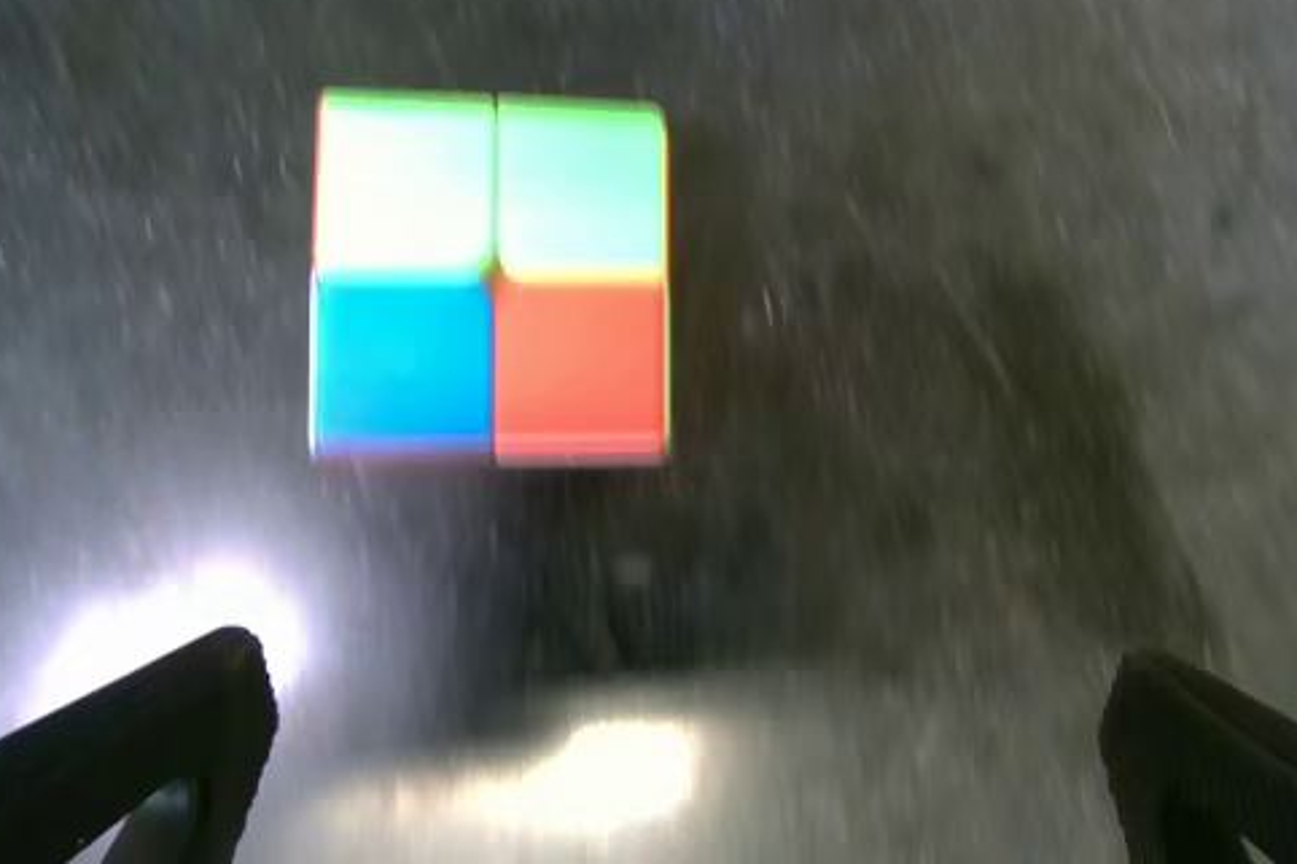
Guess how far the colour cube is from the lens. Along the camera's viewing axis, the colour cube is 12.3 cm out.
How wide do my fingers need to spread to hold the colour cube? Measured across, the colour cube comes to 4.8 cm.
